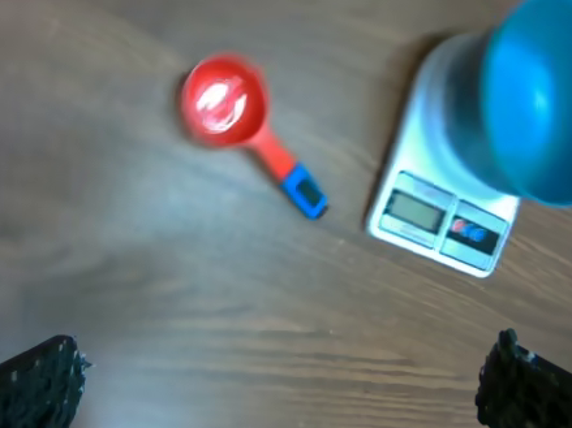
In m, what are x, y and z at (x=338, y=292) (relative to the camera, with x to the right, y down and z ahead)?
(0.047, 0.070, 0.380)

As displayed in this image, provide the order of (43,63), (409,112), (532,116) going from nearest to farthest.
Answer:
(43,63), (409,112), (532,116)

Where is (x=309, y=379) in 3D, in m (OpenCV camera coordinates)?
(0.021, 0.145, 0.371)

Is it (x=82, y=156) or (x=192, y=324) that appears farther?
(x=192, y=324)

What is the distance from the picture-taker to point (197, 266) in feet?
1.089

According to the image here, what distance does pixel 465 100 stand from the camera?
1.039 ft

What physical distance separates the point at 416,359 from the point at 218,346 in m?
0.200

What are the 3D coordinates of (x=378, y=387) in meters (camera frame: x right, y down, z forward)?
(0.087, 0.163, 0.397)

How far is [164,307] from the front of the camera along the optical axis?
1.062 feet

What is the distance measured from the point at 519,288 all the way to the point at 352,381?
0.226 meters

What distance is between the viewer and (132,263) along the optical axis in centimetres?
31.4

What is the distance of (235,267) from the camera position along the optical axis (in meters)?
0.344

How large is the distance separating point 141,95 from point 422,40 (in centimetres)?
27.4

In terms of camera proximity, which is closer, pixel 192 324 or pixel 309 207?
pixel 192 324

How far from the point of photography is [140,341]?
1.040ft

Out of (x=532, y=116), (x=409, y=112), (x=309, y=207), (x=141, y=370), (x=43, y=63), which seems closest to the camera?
(x=43, y=63)

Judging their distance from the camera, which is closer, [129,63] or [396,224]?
[129,63]

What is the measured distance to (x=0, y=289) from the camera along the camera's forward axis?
28.3 centimetres

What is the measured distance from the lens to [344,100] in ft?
1.247

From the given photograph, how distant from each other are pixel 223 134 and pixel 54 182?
0.406ft

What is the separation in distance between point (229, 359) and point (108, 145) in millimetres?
191

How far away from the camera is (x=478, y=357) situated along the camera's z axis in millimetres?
445

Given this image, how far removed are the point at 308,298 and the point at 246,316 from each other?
0.185 ft
